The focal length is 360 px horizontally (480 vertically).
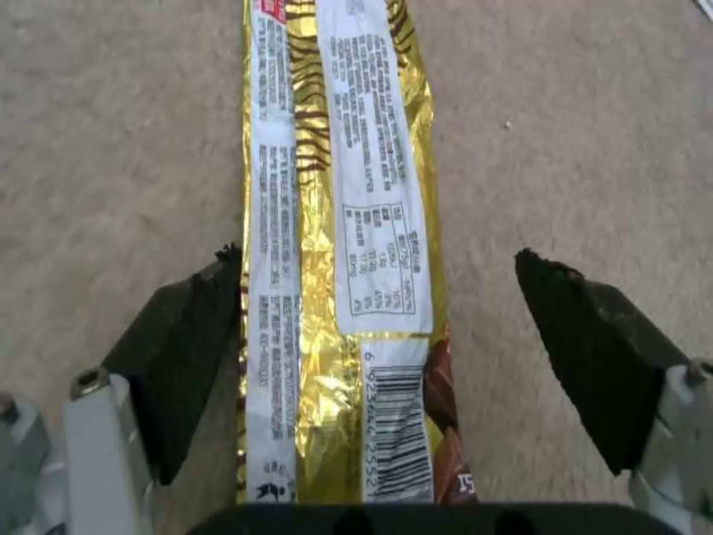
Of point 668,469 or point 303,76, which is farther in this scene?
point 303,76

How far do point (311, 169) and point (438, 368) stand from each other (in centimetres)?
6.9

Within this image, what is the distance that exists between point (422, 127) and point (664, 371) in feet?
0.320

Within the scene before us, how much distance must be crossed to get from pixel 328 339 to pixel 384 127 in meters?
0.064

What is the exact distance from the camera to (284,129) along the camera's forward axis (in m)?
0.132

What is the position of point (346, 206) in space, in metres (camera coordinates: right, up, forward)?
(-0.004, 0.017, 0.129)

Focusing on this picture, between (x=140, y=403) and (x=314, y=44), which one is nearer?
(x=140, y=403)

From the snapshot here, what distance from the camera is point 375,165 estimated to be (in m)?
0.135

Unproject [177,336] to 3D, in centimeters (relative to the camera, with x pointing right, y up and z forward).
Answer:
(-4.2, -1.2, 8.5)

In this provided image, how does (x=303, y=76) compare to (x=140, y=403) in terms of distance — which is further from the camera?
(x=303, y=76)

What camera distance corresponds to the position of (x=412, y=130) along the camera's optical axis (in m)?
0.142

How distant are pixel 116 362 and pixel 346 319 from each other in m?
0.067

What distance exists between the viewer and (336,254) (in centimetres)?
12.6

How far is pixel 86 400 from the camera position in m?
0.067

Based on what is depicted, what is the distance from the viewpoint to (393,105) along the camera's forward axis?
14.3cm

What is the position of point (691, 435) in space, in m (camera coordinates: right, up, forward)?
(0.064, -0.024, 0.070)

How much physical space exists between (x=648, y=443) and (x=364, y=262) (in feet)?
0.273

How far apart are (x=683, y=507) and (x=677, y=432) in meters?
0.011

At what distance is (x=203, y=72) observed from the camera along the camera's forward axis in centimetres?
14.0

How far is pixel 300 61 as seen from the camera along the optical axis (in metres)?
0.141

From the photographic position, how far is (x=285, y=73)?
0.139 meters
